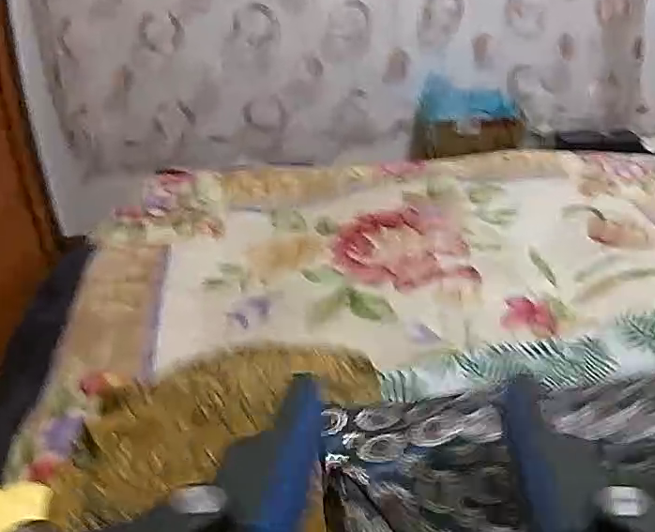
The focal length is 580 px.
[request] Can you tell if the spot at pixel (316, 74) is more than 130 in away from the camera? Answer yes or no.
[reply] No.
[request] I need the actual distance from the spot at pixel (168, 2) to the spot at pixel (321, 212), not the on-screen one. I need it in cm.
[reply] 103.5 cm.
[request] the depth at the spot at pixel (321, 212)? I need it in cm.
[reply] 116.2 cm.
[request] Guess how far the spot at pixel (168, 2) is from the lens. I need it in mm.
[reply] 1688 mm.
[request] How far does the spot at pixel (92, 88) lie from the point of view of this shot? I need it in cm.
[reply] 182.6 cm.
